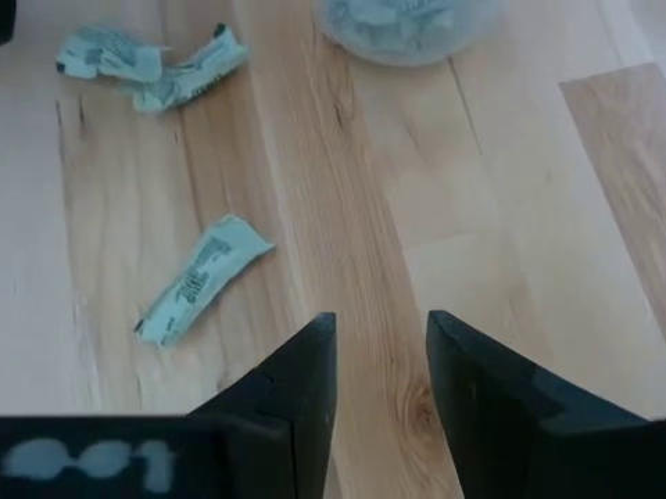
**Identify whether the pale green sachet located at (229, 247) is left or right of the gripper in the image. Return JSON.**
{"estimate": "left"}

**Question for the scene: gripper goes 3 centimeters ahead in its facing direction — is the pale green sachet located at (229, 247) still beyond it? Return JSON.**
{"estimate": true}

